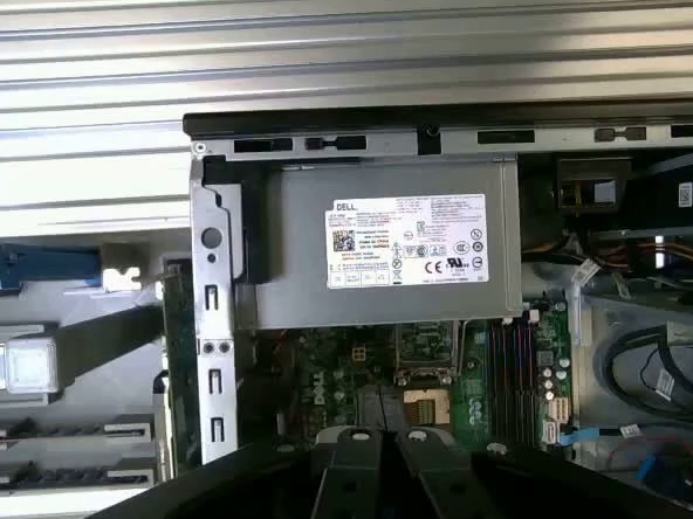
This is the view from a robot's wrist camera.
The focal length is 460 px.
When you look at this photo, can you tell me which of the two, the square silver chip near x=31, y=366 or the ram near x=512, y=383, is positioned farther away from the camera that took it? the ram
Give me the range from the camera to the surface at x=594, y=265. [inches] 13.4 inches
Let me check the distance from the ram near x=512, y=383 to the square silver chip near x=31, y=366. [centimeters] 32.3 centimeters
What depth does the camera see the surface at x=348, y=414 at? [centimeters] 36.2 centimeters
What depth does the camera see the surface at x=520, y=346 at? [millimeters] 363 millimeters
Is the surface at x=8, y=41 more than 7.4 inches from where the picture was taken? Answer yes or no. yes
